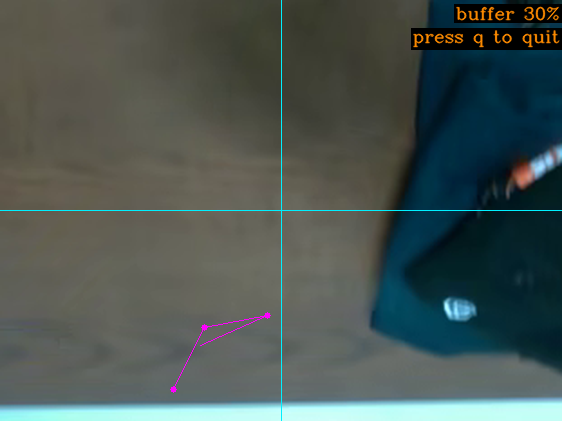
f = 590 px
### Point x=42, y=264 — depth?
549 millimeters

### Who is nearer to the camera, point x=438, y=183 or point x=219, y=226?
Point x=438, y=183

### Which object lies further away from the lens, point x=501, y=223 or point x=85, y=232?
Point x=85, y=232

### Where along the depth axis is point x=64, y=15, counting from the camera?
403 millimeters

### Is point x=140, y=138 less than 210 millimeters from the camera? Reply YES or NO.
NO

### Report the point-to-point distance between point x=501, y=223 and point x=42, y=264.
406 millimeters

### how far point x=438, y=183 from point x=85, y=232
307 millimeters

